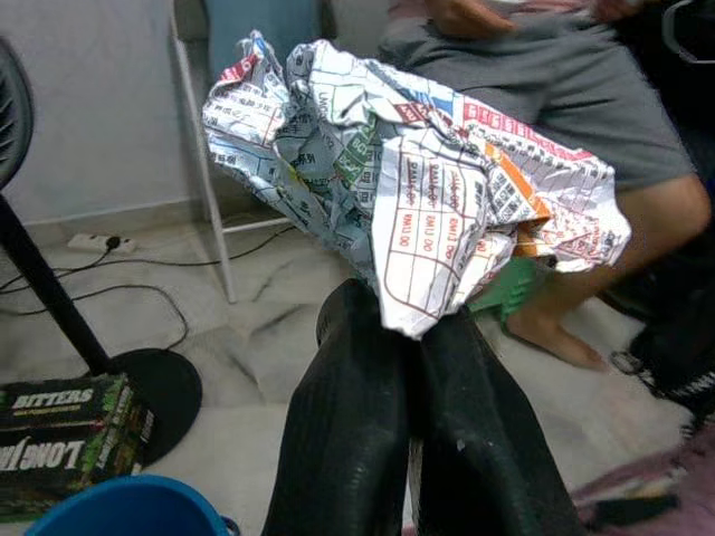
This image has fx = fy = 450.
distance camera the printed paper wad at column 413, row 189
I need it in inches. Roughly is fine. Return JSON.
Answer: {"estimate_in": 3}
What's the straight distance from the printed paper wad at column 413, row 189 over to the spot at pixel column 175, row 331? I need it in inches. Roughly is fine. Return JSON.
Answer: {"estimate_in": 42}
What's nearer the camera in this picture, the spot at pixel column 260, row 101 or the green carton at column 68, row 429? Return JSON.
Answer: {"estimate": "spot at pixel column 260, row 101"}
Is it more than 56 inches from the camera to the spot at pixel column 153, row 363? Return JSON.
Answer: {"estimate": false}
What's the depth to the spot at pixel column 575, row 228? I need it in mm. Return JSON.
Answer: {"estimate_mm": 102}
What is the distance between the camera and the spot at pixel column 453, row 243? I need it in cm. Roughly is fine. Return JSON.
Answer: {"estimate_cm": 7}
